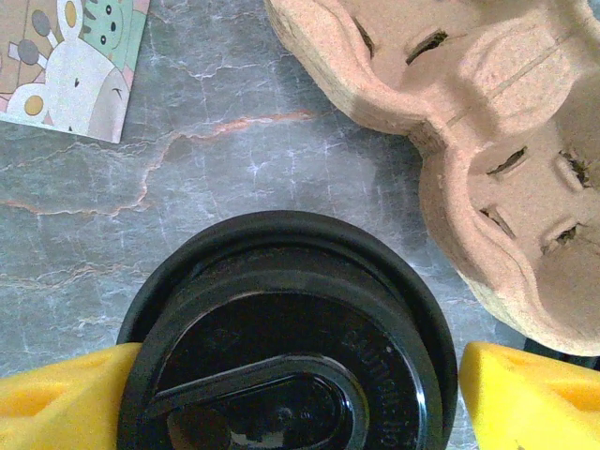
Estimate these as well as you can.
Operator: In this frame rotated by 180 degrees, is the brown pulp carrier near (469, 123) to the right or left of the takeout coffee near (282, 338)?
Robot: left
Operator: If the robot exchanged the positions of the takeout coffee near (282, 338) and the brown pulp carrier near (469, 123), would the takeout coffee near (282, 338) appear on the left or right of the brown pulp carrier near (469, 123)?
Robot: right
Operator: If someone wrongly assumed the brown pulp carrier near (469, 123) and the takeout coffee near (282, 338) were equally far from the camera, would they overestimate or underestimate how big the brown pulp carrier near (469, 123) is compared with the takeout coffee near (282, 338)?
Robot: underestimate
